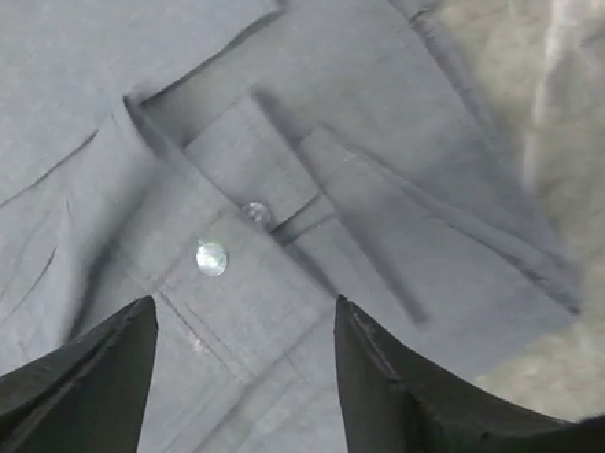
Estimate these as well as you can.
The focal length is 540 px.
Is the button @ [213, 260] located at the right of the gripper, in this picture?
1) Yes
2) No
2) No
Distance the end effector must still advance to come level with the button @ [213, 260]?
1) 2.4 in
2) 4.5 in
1) 2.4 in
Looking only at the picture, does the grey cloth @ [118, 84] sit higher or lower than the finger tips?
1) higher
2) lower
1) higher
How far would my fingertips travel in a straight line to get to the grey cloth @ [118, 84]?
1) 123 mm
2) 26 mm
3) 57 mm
1) 123 mm
